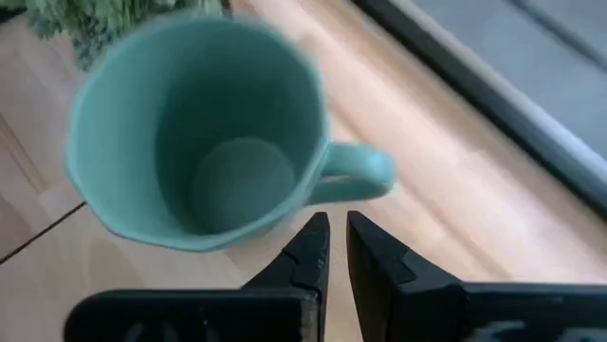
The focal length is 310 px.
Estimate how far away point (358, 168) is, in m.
0.118
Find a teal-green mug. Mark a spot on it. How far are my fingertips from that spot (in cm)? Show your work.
Where the fingertips would meet: pixel (339, 224), depth ≈ 10.9 cm
Teal-green mug: pixel (205, 133), depth ≈ 16.3 cm
Forward = object depth - fingertip depth = 16.3 - 10.9 = 5.4 cm
Right of the fingertips ≈ -6.5 cm
Down from the fingertips ≈ -3.9 cm
Straight-line distance = √(forward² + right² + down²) = √(5.4² + (-6.5)² + (-3.9)²) = 9.3 cm
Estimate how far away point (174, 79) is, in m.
0.128
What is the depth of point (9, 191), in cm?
23.5
